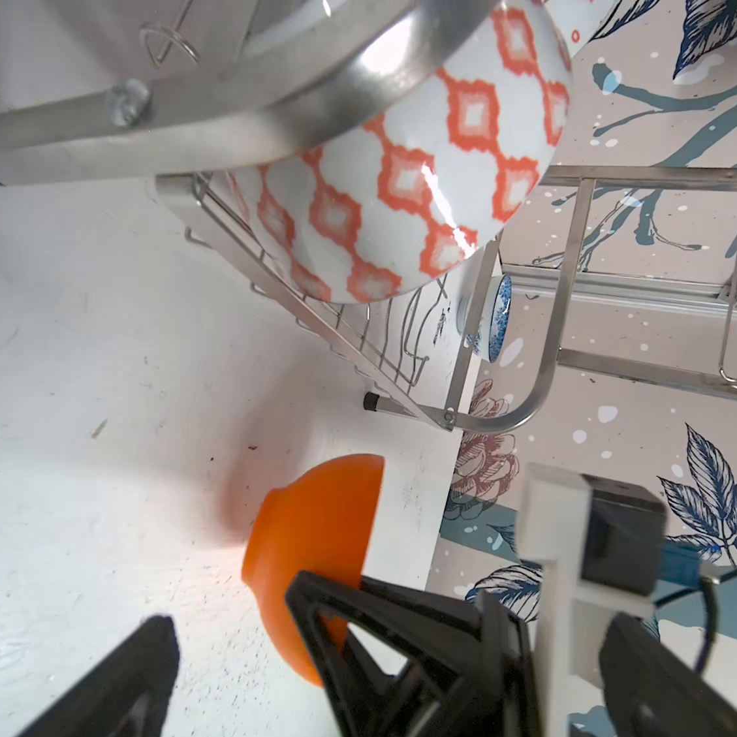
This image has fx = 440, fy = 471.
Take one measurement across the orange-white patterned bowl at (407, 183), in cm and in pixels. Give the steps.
Physical size ≈ 9.4 cm
Edges: (277, 259), (570, 82)
Apparent size = √((570 - 277)² + (259 - 82)²) = 342 px
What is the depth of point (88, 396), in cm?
17.2
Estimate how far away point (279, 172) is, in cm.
11.4
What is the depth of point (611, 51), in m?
0.470
